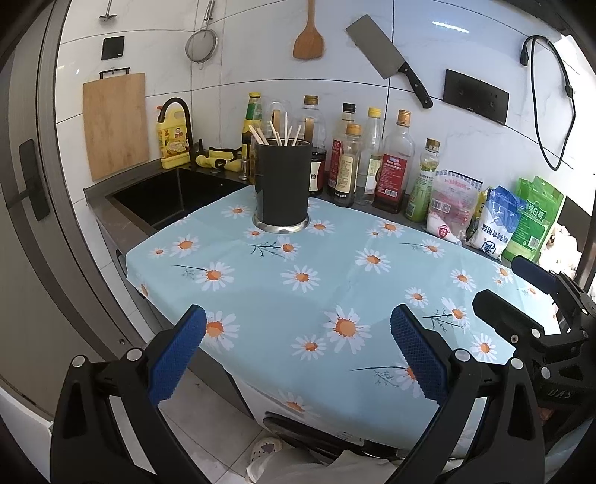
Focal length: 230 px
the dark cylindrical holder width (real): 10.0 centimetres
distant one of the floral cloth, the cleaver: the cleaver
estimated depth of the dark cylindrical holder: 37.2 centimetres
